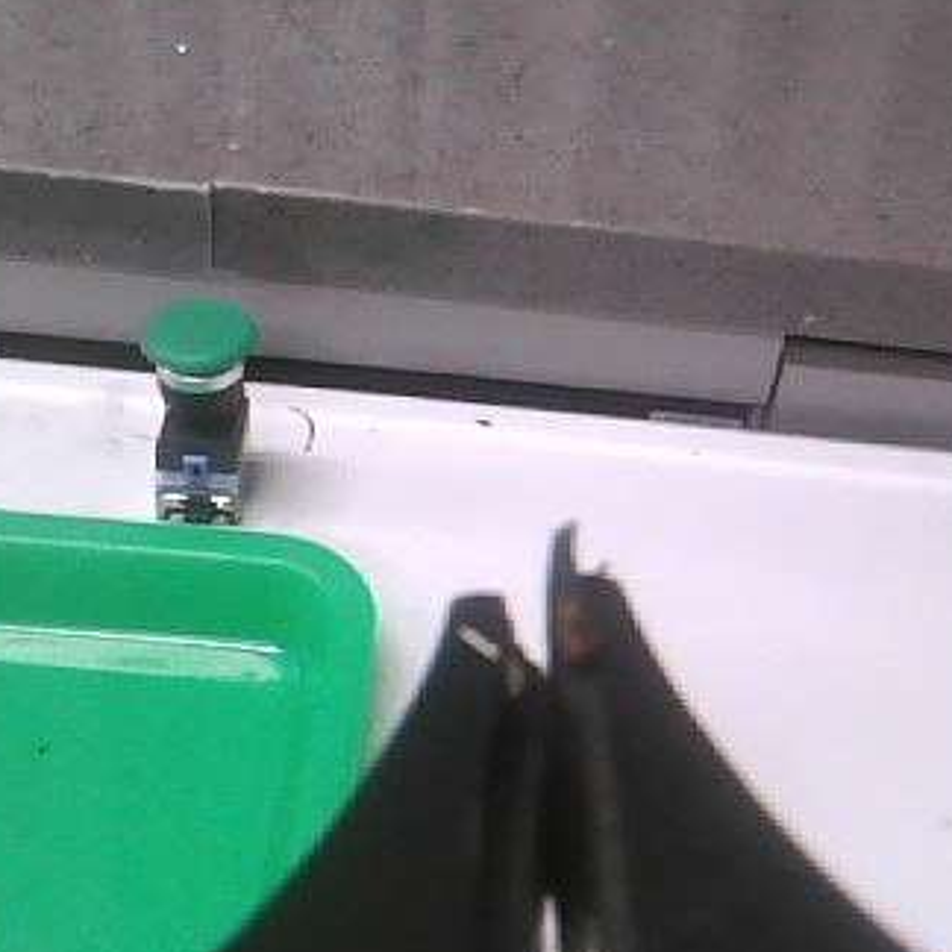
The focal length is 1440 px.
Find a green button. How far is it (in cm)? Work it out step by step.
Position in the image: (192, 336)
Edge pixels: (142, 337), (254, 337)
Size in pixels = 254 - 142 = 112 px
True size ~ 3.6 cm
Depth = focal length * true size / size in pixels = 1440 * 3.6 / 112 = 46.3 cm
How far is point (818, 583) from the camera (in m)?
0.522
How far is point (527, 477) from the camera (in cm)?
55.5
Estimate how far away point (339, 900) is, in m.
0.073
